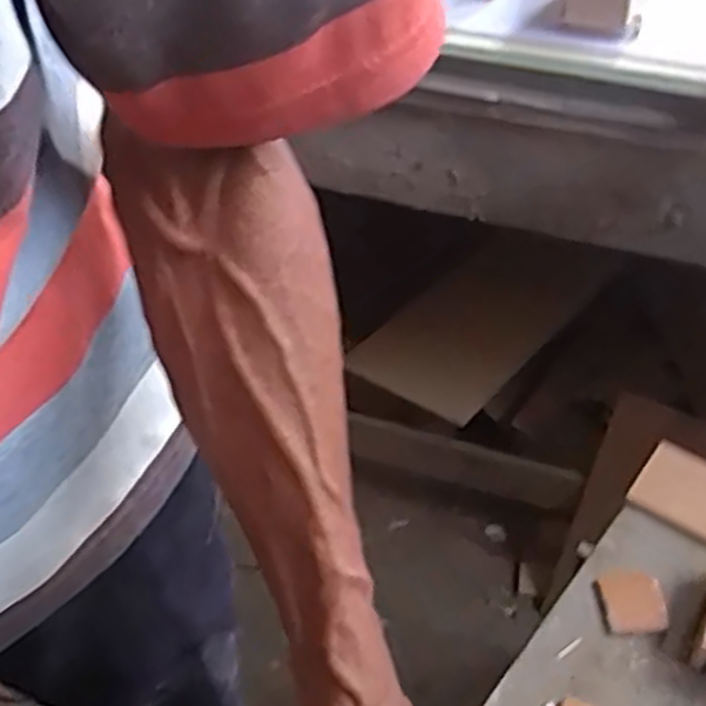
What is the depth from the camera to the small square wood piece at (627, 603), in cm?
58.0
